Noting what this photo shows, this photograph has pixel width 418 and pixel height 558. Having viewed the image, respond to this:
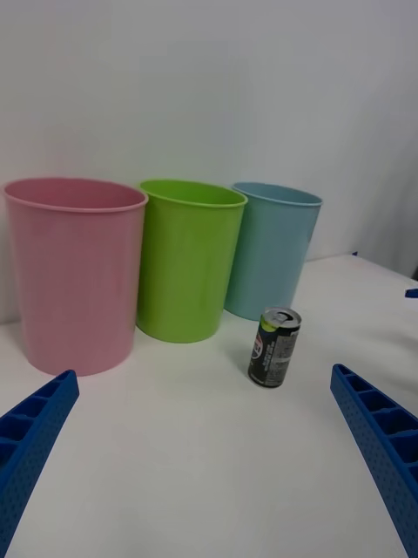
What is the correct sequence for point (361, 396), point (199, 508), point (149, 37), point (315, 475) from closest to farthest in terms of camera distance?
point (361, 396)
point (199, 508)
point (315, 475)
point (149, 37)

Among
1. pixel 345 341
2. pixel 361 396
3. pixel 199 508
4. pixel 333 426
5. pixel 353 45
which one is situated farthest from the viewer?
pixel 353 45

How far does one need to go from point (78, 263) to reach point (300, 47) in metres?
0.58

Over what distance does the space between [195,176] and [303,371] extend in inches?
14.84

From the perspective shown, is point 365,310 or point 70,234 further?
point 365,310

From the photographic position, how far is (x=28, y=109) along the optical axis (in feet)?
1.40

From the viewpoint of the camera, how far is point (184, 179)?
0.60 m

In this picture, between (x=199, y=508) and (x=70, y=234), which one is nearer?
(x=199, y=508)

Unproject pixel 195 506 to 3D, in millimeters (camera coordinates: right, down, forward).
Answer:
(-11, 201, 303)

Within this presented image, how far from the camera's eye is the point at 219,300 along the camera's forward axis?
538 mm

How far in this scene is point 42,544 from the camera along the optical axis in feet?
0.86

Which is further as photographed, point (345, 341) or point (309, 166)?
point (309, 166)

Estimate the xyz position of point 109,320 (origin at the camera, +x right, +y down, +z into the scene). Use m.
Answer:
(-0.120, 0.048, 0.418)

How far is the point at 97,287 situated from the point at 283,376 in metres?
0.27

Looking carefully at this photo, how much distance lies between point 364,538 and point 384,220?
3.312 feet

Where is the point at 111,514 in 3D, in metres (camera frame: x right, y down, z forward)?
(-0.081, 0.198, 0.287)

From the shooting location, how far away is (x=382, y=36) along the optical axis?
739 millimetres

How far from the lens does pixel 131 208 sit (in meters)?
0.38

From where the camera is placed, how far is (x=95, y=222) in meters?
0.36

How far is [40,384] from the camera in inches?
15.82

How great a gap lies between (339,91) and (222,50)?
13.09 inches

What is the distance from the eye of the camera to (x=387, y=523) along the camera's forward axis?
1.035 feet

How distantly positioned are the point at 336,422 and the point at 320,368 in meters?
0.10
